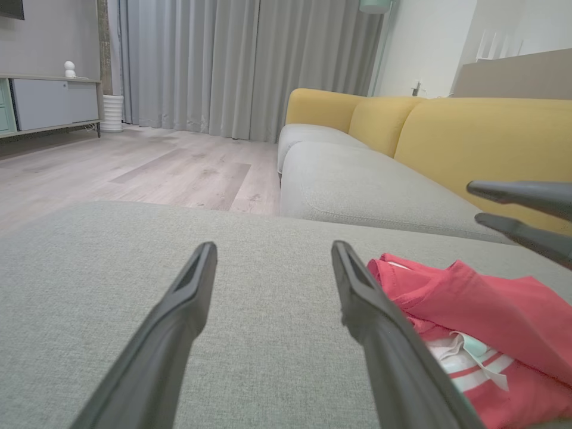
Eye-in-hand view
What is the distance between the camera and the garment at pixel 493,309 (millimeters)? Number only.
225
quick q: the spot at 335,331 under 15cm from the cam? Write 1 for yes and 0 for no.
0
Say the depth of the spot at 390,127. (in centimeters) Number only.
177.4
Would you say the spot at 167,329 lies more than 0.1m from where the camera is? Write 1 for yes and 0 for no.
0
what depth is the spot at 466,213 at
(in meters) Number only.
0.763
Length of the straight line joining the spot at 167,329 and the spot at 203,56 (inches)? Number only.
149.4
